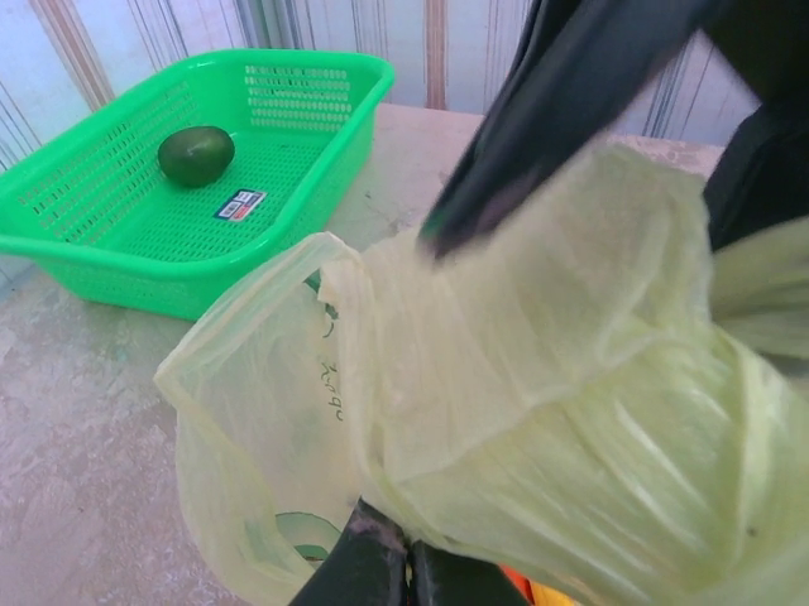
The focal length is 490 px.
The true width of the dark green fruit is 7.5 cm.
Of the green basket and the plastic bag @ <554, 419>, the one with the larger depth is the green basket.
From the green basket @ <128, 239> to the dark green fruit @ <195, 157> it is 10.8 cm.
